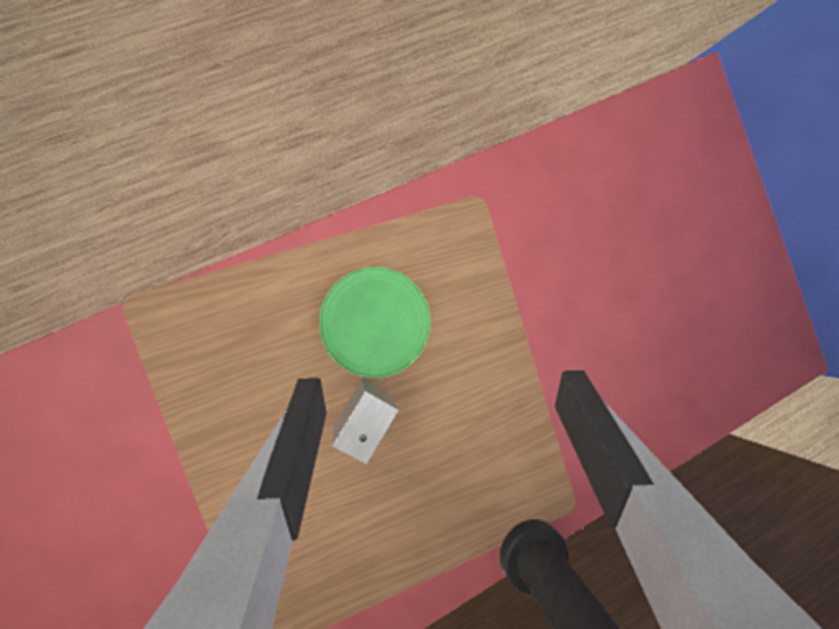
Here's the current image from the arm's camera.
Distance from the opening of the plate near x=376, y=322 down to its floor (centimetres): 0.7 centimetres
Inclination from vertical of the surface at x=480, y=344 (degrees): 90 degrees
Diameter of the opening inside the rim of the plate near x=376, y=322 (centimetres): 13.1 centimetres
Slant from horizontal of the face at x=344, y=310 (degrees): 0 degrees
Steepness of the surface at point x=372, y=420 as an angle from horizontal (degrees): 0 degrees
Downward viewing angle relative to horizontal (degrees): 79 degrees
